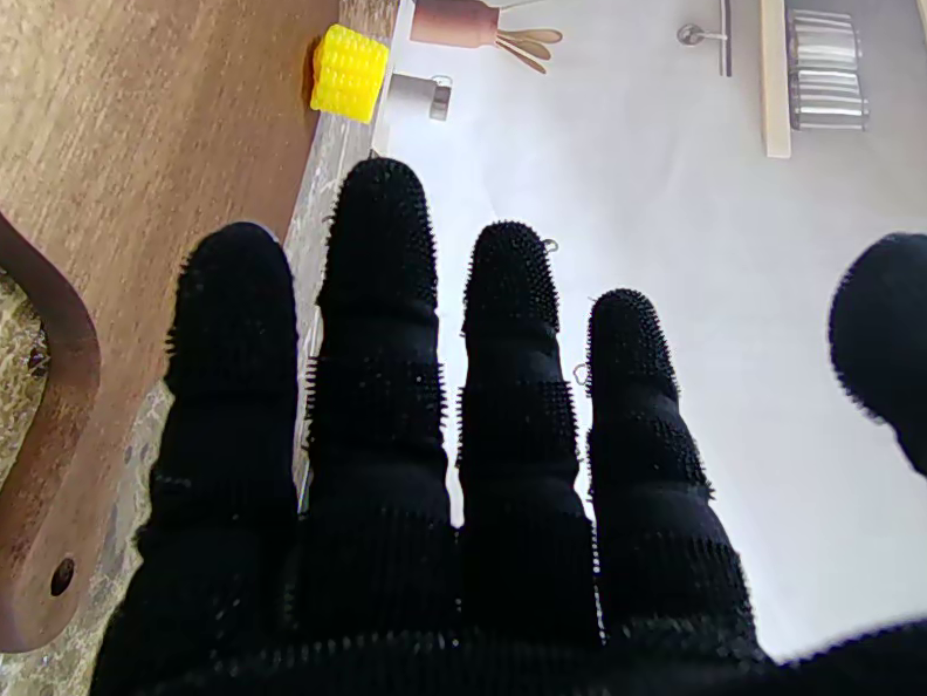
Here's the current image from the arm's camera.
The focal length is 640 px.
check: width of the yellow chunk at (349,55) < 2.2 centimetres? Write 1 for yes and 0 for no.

0

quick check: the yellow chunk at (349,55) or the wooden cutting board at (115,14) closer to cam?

The wooden cutting board

